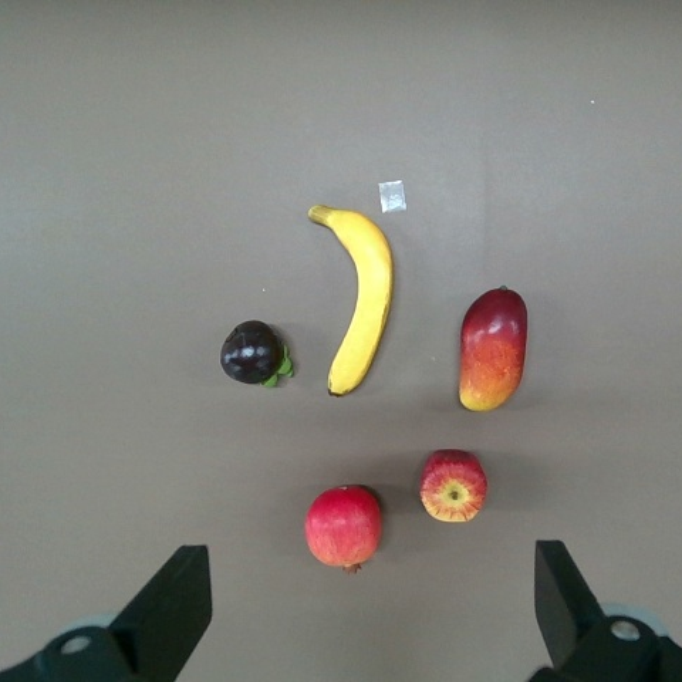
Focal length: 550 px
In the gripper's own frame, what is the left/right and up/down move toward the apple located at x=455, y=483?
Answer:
Right: 5.2 cm and down: 9.9 cm.
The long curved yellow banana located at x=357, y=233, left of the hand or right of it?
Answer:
Left.
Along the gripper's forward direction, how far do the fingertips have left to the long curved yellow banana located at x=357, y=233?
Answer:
38.0 cm.
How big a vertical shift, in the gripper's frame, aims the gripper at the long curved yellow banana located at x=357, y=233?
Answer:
Up: 13.9 cm.
